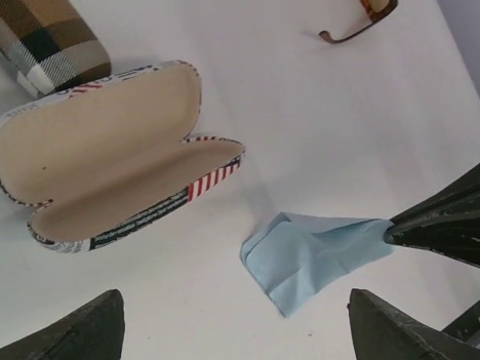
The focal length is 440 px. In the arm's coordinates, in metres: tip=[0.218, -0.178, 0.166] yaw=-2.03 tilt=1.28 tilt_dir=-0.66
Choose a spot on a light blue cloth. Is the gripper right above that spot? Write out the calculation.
Light blue cloth: at (307, 249)
Spot straight below the gripper: (100, 346)
Gap right in the image ≈ 0.140 m
Gap up in the image ≈ 0.077 m
Image right, in the arm's axes = (cos(yaw), sin(yaw)) = (cos(-2.03), sin(-2.03)) = (-0.443, -0.896)
Image up, in the arm's axes = (-sin(yaw), cos(yaw)) = (0.896, -0.443)
Move = gap right × image right + gap up × image up = 0.140 × (-0.443, -0.896) + 0.077 × (0.896, -0.443) = (0.007, -0.160) m
New position = tip + move = (0.218, -0.178) + (0.007, -0.160) = (0.225, -0.338) m
Length of the move = √(0.007² + (-0.160)²) = 0.160 m
Lined up (within 0.02 m)? 0.160 ≥ 0.02, so no
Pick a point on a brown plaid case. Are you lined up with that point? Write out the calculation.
Brown plaid case: at (32, 31)
Spot straight below the gripper: (100, 346)
Gap right in the image ≈ -0.072 m
Gap up in the image ≈ 0.179 m
Image right, in the arm's axes = (cos(yaw), sin(yaw)) = (cos(-2.03), sin(-2.03)) = (-0.443, -0.896)
Image up, in the arm's axes = (-sin(yaw), cos(yaw)) = (0.896, -0.443)
Move = gap right × image right + gap up × image up = -0.072 × (-0.443, -0.896) + 0.179 × (0.896, -0.443) = (0.192, -0.015) m
New position = tip + move = (0.218, -0.178) + (0.192, -0.015) = (0.410, -0.193) m
Length of the move = √(0.192² + (-0.015)²) = 0.193 m
Lined up (within 0.02 m)? 0.193 ≥ 0.02, so no
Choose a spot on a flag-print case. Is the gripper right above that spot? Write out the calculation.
Flag-print case: at (98, 157)
Spot straight below the gripper: (100, 346)
Gap right in the image ≈ -0.018 m
Gap up in the image ≈ 0.122 m
Image right, in the arm's axes = (cos(yaw), sin(yaw)) = (cos(-2.03), sin(-2.03)) = (-0.443, -0.896)
Image up, in the arm's axes = (-sin(yaw), cos(yaw)) = (0.896, -0.443)
Move = gap right × image right + gap up × image up = -0.018 × (-0.443, -0.896) + 0.122 × (0.896, -0.443) = (0.117, -0.038) m
New position = tip + move = (0.218, -0.178) + (0.117, -0.038) = (0.335, -0.216) m
Length of the move = √(0.117² + (-0.038)²) = 0.123 m
Lined up (within 0.02 m)? 0.123 ≥ 0.02, so no
